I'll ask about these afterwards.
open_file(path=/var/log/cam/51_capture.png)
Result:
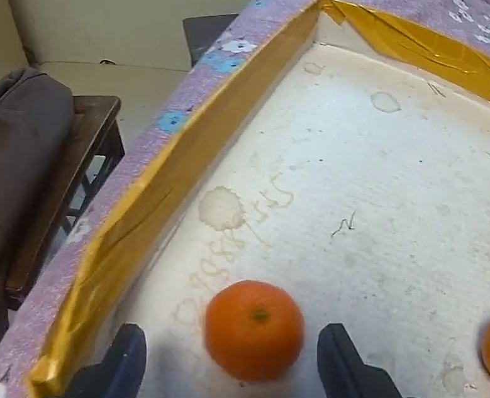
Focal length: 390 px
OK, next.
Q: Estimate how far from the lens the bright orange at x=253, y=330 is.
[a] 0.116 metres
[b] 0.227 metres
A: [a]
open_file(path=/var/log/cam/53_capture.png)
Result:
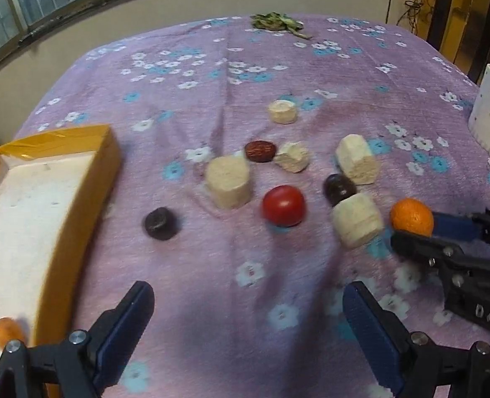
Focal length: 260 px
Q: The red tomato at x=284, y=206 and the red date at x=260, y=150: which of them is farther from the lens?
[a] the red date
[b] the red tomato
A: [a]
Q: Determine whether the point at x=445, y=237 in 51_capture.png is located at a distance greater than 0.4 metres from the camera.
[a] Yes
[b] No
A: [b]
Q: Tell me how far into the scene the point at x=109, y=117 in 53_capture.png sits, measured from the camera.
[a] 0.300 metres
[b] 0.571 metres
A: [a]
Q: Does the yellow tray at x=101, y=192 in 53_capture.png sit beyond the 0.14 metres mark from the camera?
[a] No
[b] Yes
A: [b]
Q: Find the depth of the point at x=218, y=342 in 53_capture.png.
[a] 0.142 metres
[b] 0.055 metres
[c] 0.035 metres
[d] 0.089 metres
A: [a]
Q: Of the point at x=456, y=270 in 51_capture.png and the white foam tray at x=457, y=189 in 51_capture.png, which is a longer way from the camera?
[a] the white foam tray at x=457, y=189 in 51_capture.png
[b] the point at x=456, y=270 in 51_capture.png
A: [a]
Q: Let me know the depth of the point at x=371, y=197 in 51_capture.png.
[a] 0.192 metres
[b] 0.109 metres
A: [a]
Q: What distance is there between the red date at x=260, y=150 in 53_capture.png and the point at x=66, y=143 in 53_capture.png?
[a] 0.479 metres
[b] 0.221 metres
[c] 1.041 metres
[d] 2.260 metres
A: [b]
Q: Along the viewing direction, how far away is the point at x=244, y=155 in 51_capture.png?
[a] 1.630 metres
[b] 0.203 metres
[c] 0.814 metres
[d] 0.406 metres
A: [b]
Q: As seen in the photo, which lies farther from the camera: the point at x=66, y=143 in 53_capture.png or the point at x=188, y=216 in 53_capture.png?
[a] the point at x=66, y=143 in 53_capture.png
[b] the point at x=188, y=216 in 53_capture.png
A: [a]
